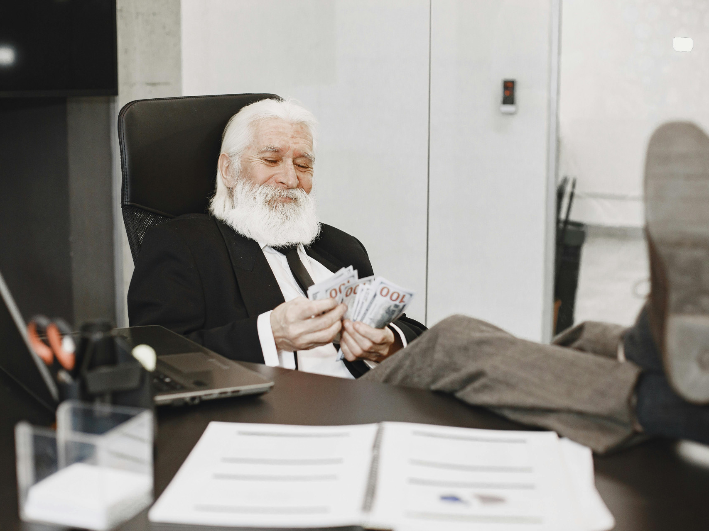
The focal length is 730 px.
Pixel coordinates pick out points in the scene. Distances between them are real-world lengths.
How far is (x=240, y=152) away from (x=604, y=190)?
1.74m

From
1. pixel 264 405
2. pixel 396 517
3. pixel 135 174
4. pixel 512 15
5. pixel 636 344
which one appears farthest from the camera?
pixel 512 15

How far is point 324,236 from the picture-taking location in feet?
7.19

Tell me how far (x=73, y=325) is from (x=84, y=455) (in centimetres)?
265

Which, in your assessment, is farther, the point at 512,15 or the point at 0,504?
the point at 512,15

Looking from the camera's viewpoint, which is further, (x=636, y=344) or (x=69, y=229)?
(x=69, y=229)

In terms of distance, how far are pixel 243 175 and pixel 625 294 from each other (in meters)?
1.88

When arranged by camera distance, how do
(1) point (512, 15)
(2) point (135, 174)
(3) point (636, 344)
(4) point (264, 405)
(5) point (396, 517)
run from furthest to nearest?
(1) point (512, 15), (2) point (135, 174), (4) point (264, 405), (3) point (636, 344), (5) point (396, 517)

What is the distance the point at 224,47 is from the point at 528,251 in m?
1.79

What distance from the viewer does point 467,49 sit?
3.24 metres

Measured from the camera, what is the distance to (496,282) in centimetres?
333

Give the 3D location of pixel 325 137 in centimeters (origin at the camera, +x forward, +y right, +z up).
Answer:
(356, -14, 62)

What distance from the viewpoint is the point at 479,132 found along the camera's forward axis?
3.27 metres

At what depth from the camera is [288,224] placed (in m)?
2.03

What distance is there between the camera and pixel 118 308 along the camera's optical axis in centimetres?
355

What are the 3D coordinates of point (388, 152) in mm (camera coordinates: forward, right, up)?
(3467, 161, 533)

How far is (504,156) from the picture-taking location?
10.6 feet

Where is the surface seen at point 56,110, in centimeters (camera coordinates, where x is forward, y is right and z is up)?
(325, -131, 68)

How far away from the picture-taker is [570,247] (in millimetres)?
3219

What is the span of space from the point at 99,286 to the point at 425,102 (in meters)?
1.76

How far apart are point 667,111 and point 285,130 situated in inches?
67.7

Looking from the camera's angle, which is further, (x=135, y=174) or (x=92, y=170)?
(x=92, y=170)

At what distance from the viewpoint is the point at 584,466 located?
802mm
